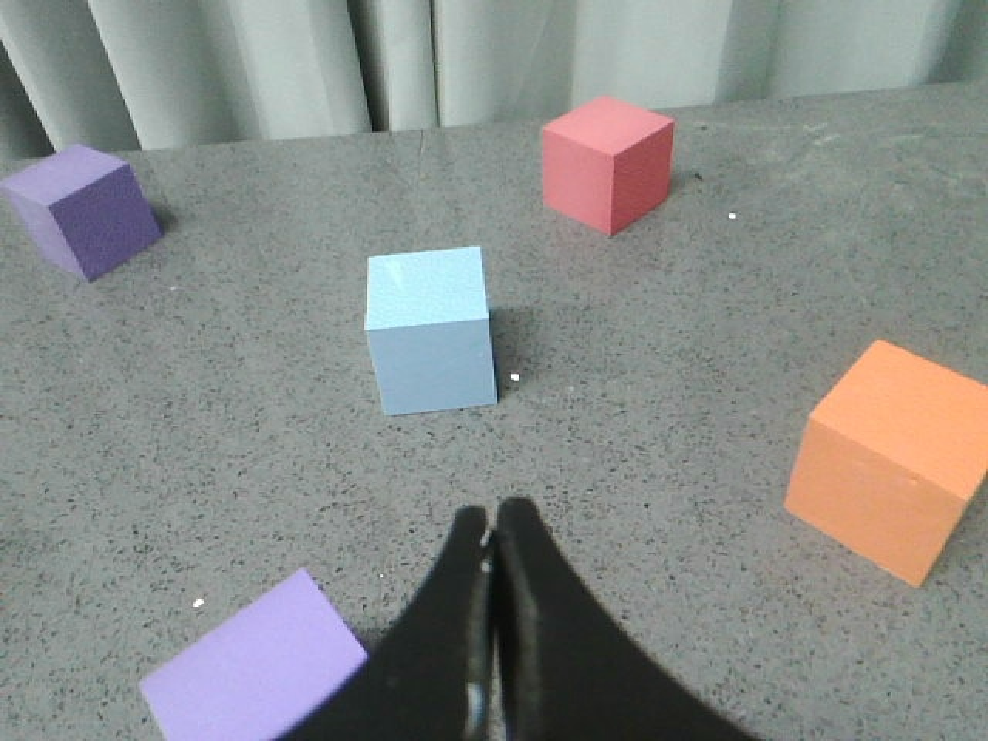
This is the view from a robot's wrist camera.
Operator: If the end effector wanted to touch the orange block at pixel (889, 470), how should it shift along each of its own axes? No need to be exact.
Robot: 6 inches to the right, 3 inches down, 6 inches forward
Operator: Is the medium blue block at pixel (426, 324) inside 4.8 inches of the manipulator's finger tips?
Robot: No
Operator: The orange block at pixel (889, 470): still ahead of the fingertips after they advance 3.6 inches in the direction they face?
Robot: Yes
